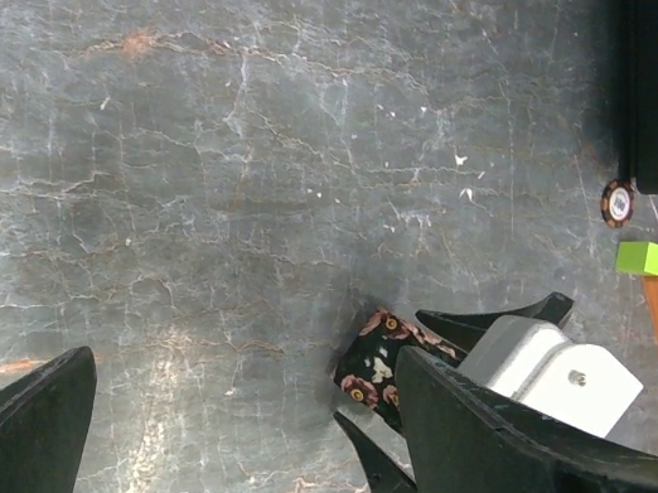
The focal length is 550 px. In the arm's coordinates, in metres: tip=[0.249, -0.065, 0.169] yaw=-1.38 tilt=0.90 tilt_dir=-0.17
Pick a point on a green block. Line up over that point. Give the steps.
Green block: at (642, 256)
Going straight down, the gripper lands at: (126, 309)
Error right in the image ≈ 0.417 m
Error up in the image ≈ 0.027 m
Image right, in the arm's axes = (cos(yaw), sin(yaw)) = (cos(-1.38), sin(-1.38)) = (0.190, -0.982)
Image up, in the arm's axes = (-sin(yaw), cos(yaw)) = (0.982, 0.190)
Move = error right * image right + error up * image up = 0.417 * (0.190, -0.982) + 0.027 * (0.982, 0.190) = (0.106, -0.404) m
New position = tip + move = (0.249, -0.065) + (0.106, -0.404) = (0.355, -0.469) m
Distance to move = sqrt(0.106^2 + (-0.404)^2) = 0.418 m
Lined up to begin with (within 0.02 m)? 0.418 >= 0.02, so no
